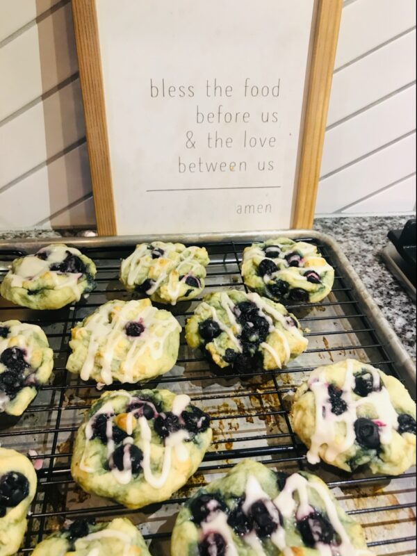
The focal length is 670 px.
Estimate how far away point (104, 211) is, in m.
0.462
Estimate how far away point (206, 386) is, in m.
0.401
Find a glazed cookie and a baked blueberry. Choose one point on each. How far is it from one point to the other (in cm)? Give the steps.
Glazed cookie: at (139, 445), depth ≈ 34.4 cm
Baked blueberry: at (316, 529), depth ≈ 31.7 cm
Difference in the image plane ≈ 9.3 cm
Depth difference = 34.4 − 31.7 = 2.7 cm
Distance = √(difference in the image plane² + depth difference²) = √(9.3² + 2.7²) = 9.7 cm
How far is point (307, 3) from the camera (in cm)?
40.6
